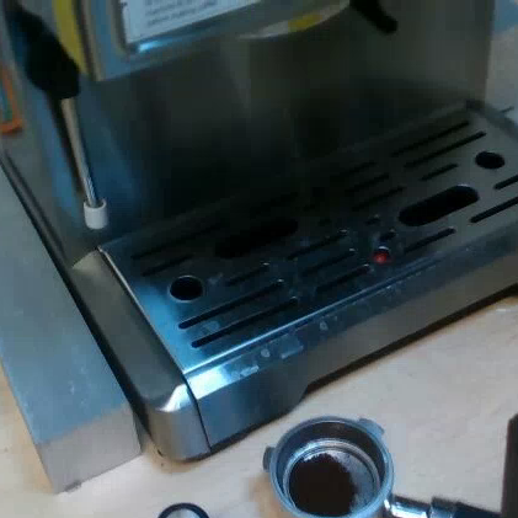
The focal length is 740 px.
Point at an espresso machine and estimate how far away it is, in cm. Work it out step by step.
Position in the image: (270, 190)
Endpoints: (48, 248), (494, 26)
Span in the image = sqrt((494 - 48)**2 + (248 - 26)**2) = 498 px
Actual span ~ 32.7 cm
Depth = focal length * actual span / span in the image = 740 * 32.7 / 498 = 48.6 cm
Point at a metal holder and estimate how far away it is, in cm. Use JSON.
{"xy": [330, 470], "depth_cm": 38.6}
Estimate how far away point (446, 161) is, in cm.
49.0
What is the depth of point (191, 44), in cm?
25.9
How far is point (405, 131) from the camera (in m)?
0.513
